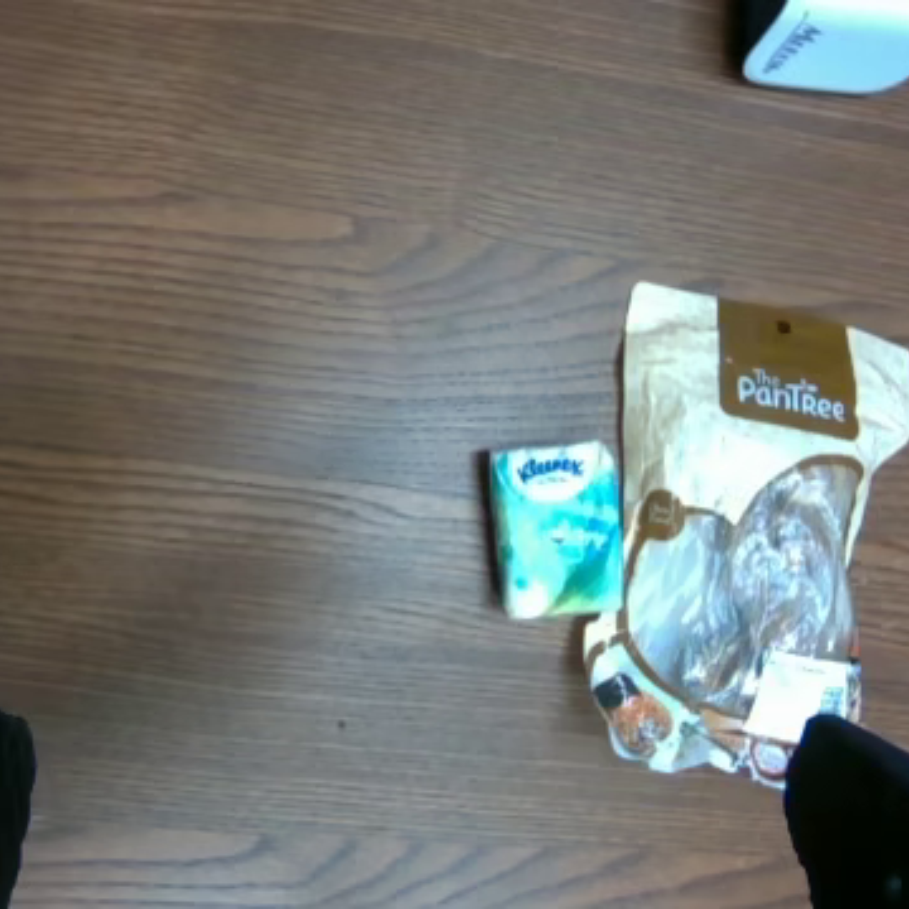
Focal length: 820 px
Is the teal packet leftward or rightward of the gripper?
right
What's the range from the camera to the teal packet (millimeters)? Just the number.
360
